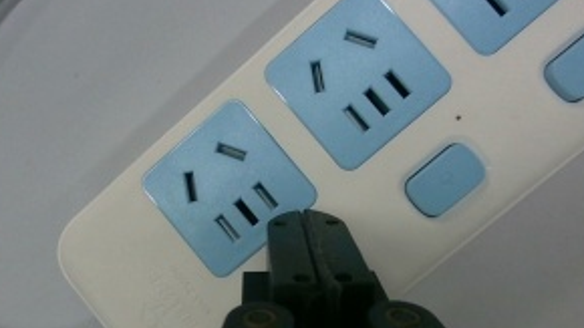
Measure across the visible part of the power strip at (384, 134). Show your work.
Real size: about 6.9 cm
Endpoints: (294, 21), (469, 239)
Size in the image = sqrt((469 - 294)^2 + (239 - 21)^2) = 280 px
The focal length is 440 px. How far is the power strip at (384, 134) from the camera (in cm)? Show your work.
Depth = focal length * real size / size in the image = 440 * 6.9 / 280 = 10.8 cm
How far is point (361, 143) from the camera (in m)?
0.107
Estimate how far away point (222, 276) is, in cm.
11.2
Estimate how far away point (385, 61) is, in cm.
10.6
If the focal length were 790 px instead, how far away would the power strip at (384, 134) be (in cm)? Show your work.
Depth = focal length * real size / size in the image = 790 * 6.9 / 280 = 19.5 cm
